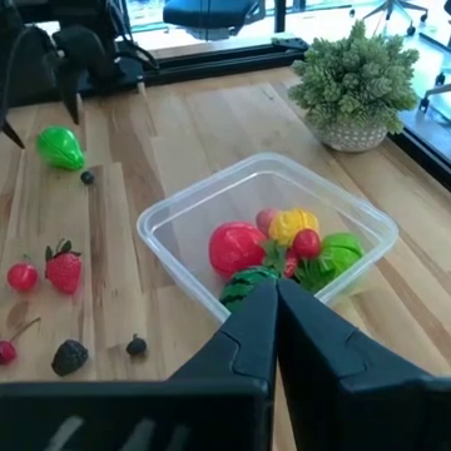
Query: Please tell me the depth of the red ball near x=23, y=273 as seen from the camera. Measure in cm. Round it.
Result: 37 cm
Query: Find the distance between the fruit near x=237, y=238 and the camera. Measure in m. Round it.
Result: 0.36 m
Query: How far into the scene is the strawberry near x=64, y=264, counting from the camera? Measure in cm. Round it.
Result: 37 cm
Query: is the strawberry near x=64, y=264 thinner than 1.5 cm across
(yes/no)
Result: No
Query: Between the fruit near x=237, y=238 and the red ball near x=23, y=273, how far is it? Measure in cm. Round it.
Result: 20 cm
